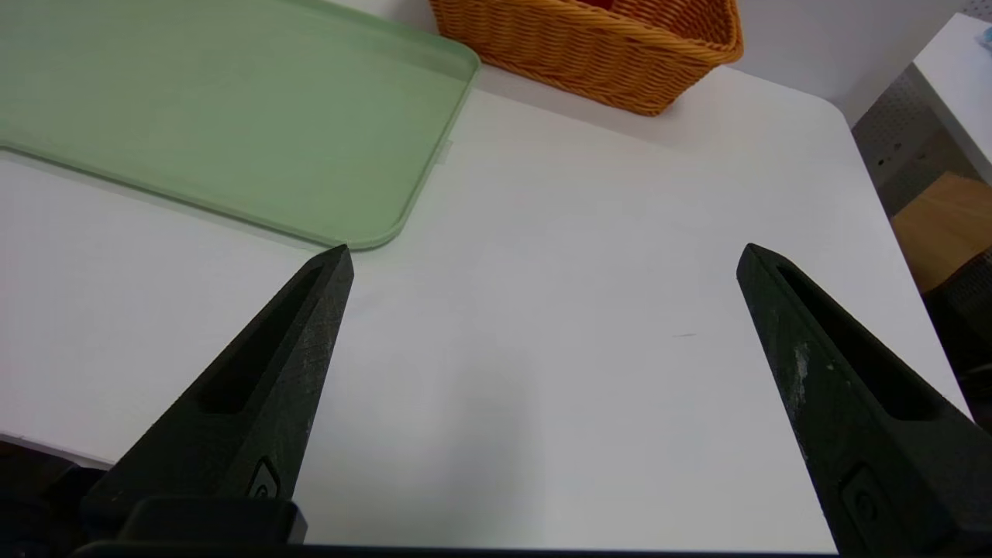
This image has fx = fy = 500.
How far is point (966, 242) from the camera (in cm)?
182.0
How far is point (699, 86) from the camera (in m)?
0.54
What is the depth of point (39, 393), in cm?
22.8
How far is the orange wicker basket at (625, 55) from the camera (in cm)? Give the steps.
Physical size ≈ 22.2 cm
Edge pixels: (481, 57), (738, 57)
Size in the image = 738 − 481 = 257 px
Depth = focal length × physical size / size in the image = 500 × 22.2 / 257 = 43.2 cm
